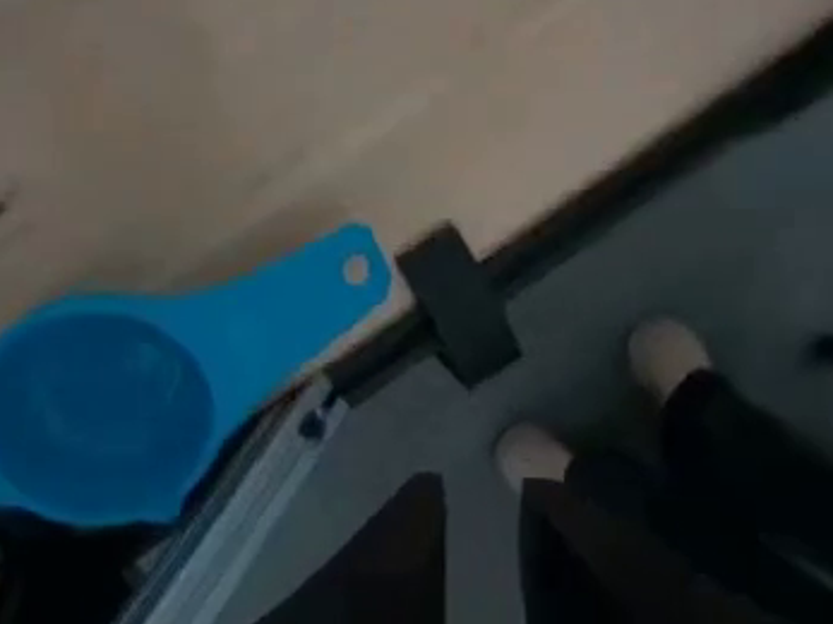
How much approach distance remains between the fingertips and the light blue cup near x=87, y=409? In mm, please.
Around 149mm to go.
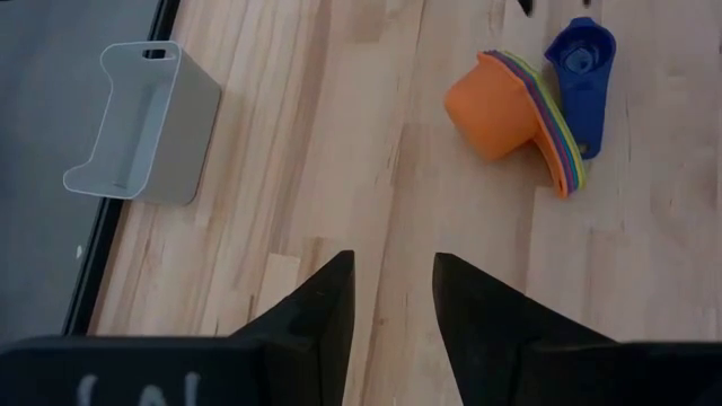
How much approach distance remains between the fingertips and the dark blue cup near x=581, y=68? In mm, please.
Around 273mm to go.
